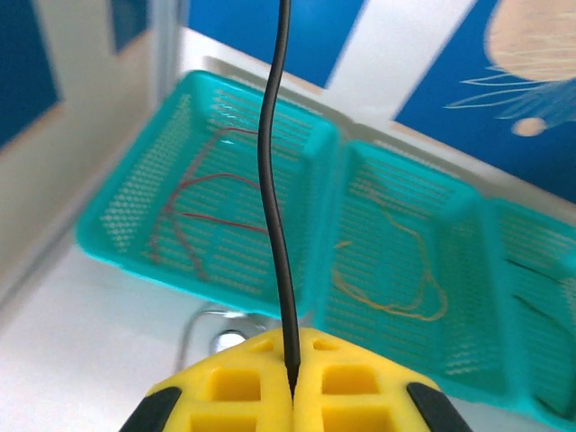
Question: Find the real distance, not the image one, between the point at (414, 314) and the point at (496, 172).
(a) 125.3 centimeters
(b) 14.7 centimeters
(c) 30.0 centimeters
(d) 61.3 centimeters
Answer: (c) 30.0 centimeters

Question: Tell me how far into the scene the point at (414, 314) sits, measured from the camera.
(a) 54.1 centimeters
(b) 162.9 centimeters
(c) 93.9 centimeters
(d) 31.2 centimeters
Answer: (a) 54.1 centimeters

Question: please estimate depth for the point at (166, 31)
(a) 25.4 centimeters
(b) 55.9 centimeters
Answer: (b) 55.9 centimeters

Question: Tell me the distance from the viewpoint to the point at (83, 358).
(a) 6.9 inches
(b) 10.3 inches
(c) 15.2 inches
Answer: (c) 15.2 inches

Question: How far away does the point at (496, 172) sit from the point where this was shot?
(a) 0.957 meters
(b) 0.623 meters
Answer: (b) 0.623 meters

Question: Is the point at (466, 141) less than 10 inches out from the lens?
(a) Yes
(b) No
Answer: (b) No

